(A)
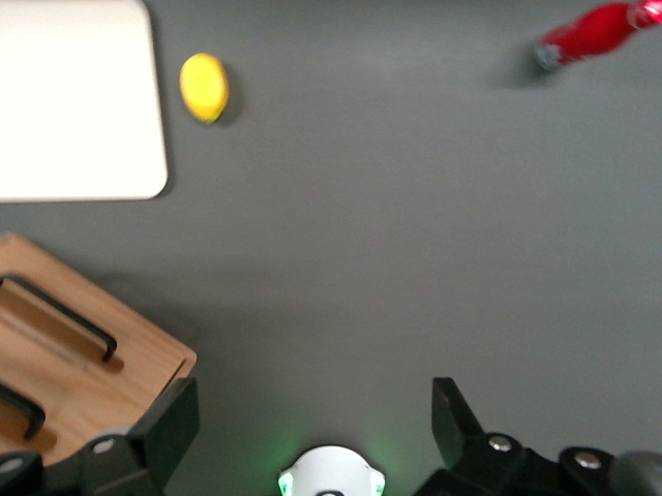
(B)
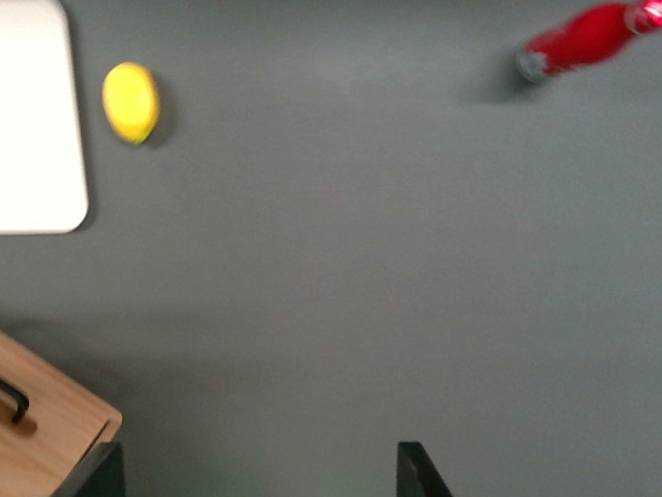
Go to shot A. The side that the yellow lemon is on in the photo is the left.
